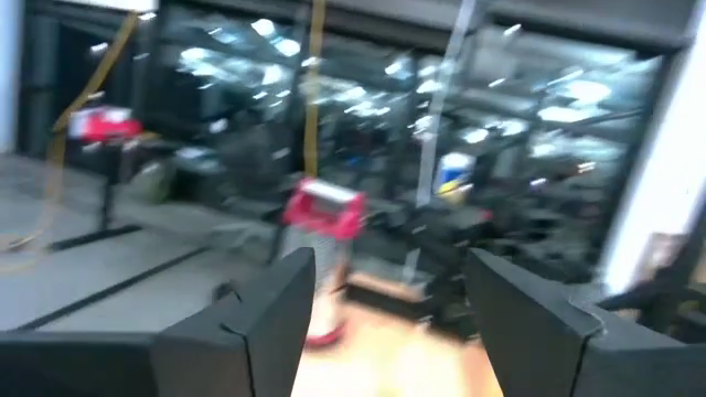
> How far is the point at 265,86 away from the point at 35,283 (metres)? No need to be exact.
2.4 m.
> Estimate the distance from the camera to the point at 265,86. In metres, please. No need to be exact.
3.5 m.
> In this picture, how far from the camera is the point at 499,106 (metres)? No need to be exact.
3.2 m.
> Need depth of the point at 337,125 from the camera. In metres, please. No need to be exact.
3.4 m.
> Tell me how much more distant the point at 571,96 is than the point at 110,149. In metres, please. No need to be exact.
0.8 m.
